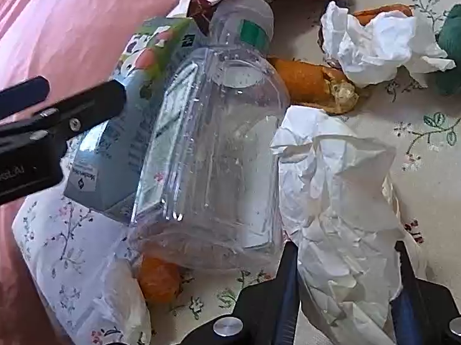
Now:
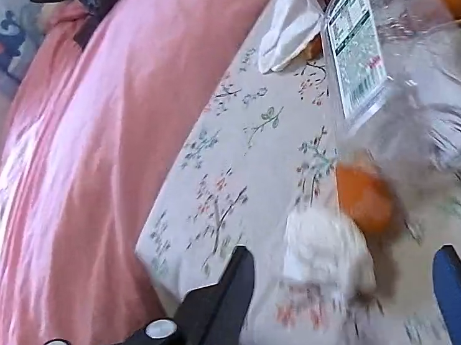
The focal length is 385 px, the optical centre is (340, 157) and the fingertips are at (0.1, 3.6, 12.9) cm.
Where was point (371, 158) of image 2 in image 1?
[162, 247]
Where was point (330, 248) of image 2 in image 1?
[121, 305]
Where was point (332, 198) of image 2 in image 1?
[136, 261]
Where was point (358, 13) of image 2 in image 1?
[178, 104]
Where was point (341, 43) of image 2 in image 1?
[160, 129]
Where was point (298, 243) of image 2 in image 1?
[105, 288]
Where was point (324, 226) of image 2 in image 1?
[124, 282]
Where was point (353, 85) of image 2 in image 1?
[147, 186]
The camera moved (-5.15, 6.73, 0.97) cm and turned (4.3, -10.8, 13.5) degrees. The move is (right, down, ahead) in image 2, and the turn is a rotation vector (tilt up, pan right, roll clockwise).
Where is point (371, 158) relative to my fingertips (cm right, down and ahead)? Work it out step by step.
Match in image 1: (162, 247)
Lens distortion: too large to triangulate
Depth ≈ 15.8 cm
Right of the camera = (x - centre x) · depth / focal length = (371 - 340) · 15.8 / 385 = 1.3 cm
Down from the camera = (y - centre y) · depth / focal length = (158 - 157) · 15.8 / 385 = 0.0 cm
From the fingertips = (right, down, depth) - fingertips = (1.3, 0.0, 15.8) - (0.1, 3.6, 12.9) = (1.2, -3.6, 2.9) cm
If I closed now, would that point be between the fingertips? no
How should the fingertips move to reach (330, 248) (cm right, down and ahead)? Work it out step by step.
Match in image 1: (121, 305)
Lens distortion: too large to triangulate
Depth ≈ 16.4 cm
Right of the camera = (x - centre x) · depth / focal length = (330 - 340) · 16.4 / 385 = -0.4 cm
Down from the camera = (y - centre y) · depth / focal length = (248 - 157) · 16.4 / 385 = 3.9 cm
From the fingertips = (right, down, depth) - fingertips = (-0.4, 3.9, 16.4) - (0.1, 3.6, 12.9) = (-0.5, 0.3, 3.5) cm
If I closed now, would that point be between the fingertips? no
